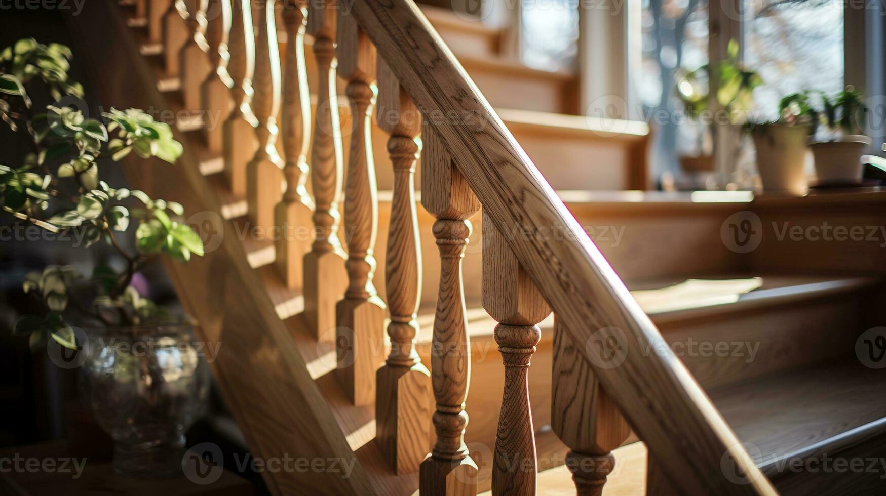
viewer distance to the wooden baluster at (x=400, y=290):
1.52 m
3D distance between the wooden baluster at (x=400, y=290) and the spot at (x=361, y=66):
0.41 m
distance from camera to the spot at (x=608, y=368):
1.18 m
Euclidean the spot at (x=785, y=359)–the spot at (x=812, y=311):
0.16 m
